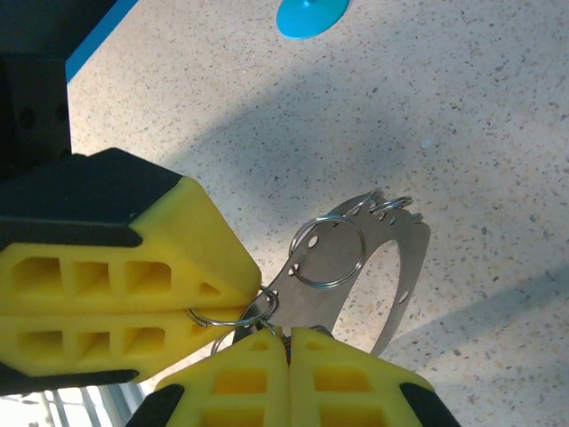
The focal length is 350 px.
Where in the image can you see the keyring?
(363, 246)

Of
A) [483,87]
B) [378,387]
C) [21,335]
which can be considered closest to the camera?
[378,387]

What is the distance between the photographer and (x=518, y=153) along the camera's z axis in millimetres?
217

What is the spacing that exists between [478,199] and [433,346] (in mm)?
95

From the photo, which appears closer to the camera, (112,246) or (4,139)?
(112,246)

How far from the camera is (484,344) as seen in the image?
7.62 inches

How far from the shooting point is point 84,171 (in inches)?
3.68

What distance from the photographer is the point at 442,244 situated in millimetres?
220

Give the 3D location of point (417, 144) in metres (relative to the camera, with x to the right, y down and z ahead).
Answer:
(0.094, -0.052, 0.247)

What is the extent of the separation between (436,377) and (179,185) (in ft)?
0.60

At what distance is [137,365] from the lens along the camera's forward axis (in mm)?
93

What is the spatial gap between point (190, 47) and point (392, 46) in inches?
9.14

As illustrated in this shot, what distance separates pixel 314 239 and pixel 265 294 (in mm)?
22

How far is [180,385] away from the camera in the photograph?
64 millimetres

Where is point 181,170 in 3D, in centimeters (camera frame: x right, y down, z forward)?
(-10.1, -4.5, 33.7)

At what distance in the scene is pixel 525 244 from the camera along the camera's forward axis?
0.658ft

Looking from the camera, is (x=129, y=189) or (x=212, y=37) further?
(x=212, y=37)

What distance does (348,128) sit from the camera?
0.901 feet
